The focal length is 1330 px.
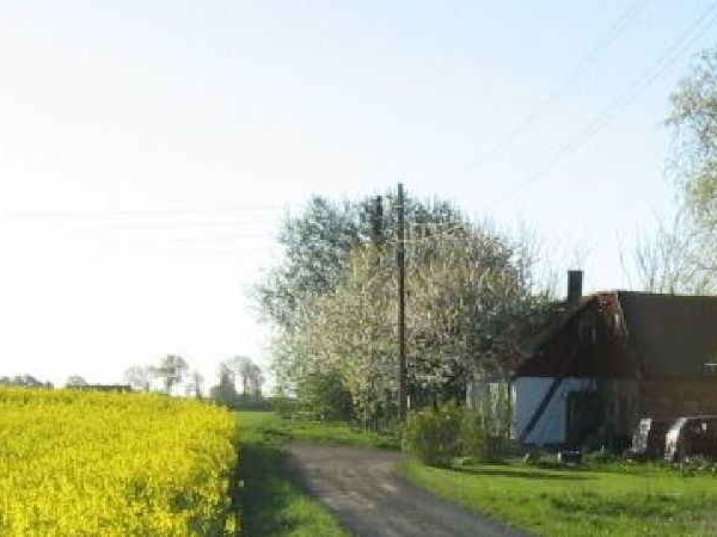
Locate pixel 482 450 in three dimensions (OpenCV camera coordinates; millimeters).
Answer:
(3946, 5814, 42483)

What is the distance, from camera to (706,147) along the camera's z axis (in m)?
61.5

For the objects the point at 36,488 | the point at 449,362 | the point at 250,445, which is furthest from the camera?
the point at 449,362

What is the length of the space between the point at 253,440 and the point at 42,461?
3047 cm

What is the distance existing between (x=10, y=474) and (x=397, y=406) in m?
44.5

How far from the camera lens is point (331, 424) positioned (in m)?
71.3

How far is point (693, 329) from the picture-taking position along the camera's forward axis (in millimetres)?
53690

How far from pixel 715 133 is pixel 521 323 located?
1278 cm

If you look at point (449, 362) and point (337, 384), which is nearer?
point (449, 362)

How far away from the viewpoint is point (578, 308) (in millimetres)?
55428

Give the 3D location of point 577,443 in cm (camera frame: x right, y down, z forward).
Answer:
(860, 686, 5218)

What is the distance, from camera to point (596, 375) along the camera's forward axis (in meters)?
53.9

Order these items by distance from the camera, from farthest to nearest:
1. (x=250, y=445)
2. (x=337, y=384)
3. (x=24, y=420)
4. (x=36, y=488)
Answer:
(x=337, y=384)
(x=250, y=445)
(x=24, y=420)
(x=36, y=488)

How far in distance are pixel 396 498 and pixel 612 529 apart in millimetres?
7437

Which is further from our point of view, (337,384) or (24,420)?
(337,384)

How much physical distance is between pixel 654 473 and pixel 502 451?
519 centimetres

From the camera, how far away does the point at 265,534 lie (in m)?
23.8

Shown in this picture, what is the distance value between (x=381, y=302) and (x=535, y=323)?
9.45 m

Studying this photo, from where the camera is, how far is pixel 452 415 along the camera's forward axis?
41768 millimetres

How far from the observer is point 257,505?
28.8 metres

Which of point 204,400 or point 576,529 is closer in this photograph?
point 576,529

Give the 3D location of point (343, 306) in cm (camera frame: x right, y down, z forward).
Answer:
(-77, 195, 6888)

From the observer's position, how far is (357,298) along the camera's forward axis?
6781 centimetres
